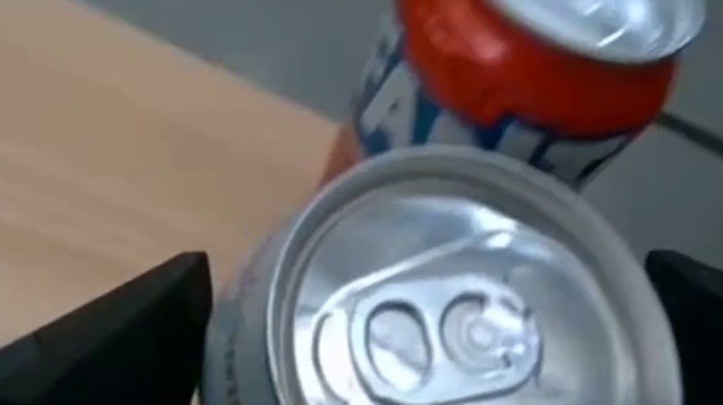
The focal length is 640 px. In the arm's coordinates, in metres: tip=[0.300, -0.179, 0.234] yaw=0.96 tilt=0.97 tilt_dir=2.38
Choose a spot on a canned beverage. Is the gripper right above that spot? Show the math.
Canned beverage: pixel (447, 348)
Going straight down, the gripper lands at: (434, 288)
Offset right in the image ≈ -0.007 m (measured in the arm's xy plane; from this camera angle, the point appears right of the landing spot)
Offset up in the image ≈ -0.020 m
Image right, in the arm's axes = (cos(yaw), sin(yaw)) = (cos(0.96), sin(0.96)) = (0.574, 0.819)
Image up, in the arm's axes = (-sin(yaw), cos(yaw)) = (-0.819, 0.574)
Move = offset right × image right + offset up × image up = -0.007 × (0.574, 0.819) + (-0.020) × (-0.819, 0.574) = (0.012, -0.017) m
New position = tip + move = (0.300, -0.179) + (0.012, -0.017) = (0.312, -0.196) m
Length of the move = √(0.012² + (-0.017)²) = 0.021 m
Lined up (within 0.02 m)? 0.021 ≥ 0.02, so no
